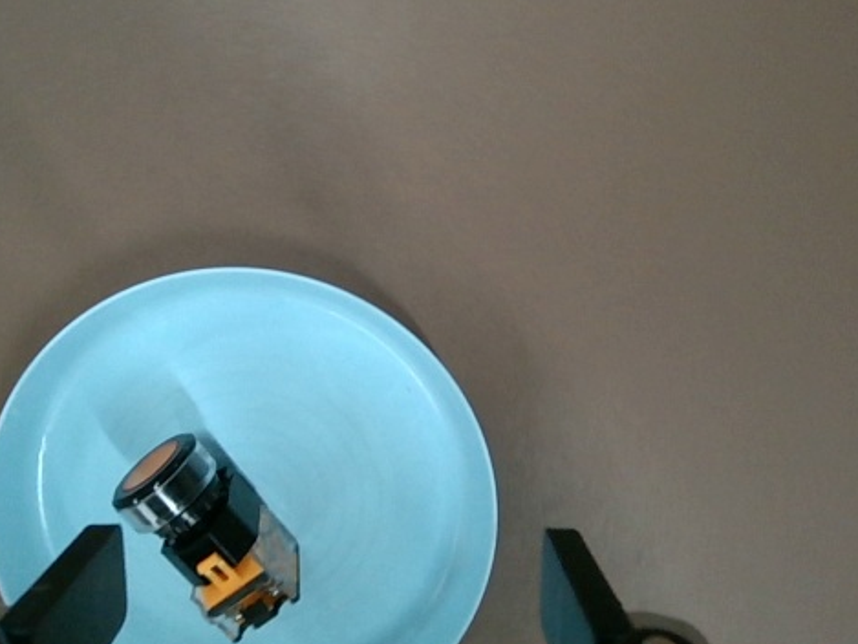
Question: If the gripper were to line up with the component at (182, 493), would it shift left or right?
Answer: left

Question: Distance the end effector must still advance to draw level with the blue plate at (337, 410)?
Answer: approx. 10.3 cm

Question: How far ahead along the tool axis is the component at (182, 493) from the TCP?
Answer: approx. 7.1 cm

